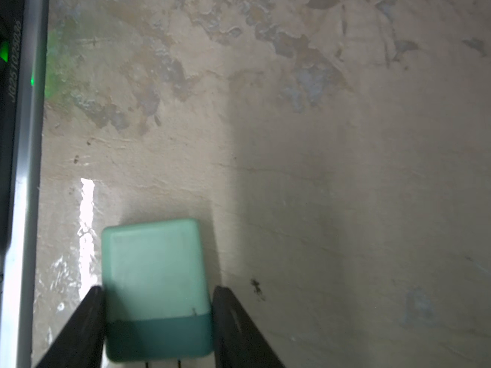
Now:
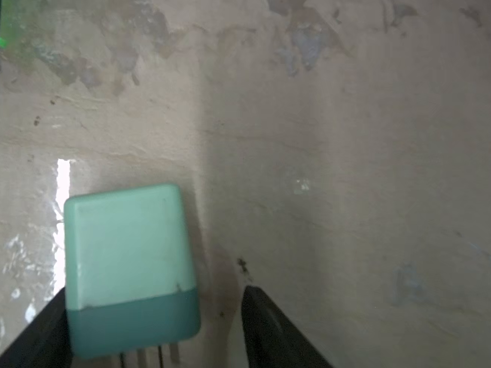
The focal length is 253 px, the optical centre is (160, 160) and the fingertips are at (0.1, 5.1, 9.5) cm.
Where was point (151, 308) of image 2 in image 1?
[170, 327]
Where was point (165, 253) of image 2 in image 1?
[183, 280]
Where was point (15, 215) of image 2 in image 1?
[60, 240]
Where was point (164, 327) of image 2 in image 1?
[181, 343]
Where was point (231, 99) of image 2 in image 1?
[242, 135]
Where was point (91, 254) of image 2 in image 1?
[122, 277]
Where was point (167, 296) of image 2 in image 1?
[184, 318]
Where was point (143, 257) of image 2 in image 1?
[165, 281]
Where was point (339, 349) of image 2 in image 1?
[350, 367]
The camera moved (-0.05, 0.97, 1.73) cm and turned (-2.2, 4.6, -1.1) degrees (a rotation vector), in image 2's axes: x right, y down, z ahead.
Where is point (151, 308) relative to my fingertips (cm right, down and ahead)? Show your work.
Same point in image 1: (170, 327)
Lens distortion: small
With the camera's turn undone = (170, 327) rotated by (2.2, -4.6, 1.1) degrees = (147, 313)
Disparity in y = 313 − 308 = 5 px, too small to triangulate
Depth by eye ≈ 7.6 cm
Right of the camera ≈ -0.3 cm
Down from the camera ≈ 4.2 cm
From the fingertips = (right, down, depth) − fingertips = (-0.3, 4.2, 7.6) − (0.1, 5.1, 9.5) = (-0.4, -0.9, -1.9) cm
Between the fingers? maybe
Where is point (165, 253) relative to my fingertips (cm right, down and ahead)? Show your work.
Same point in image 1: (183, 280)
Lens distortion: small, but non-square pixels can throw off triangulation
Depth by eye ≈ 7.9 cm
Right of the camera ≈ 0.1 cm
Down from the camera ≈ 2.7 cm
From the fingertips = (right, down, depth) − fingertips = (0.1, 2.7, 7.9) − (0.1, 5.1, 9.5) = (0.0, -2.4, -1.6) cm
Between the fingers? no
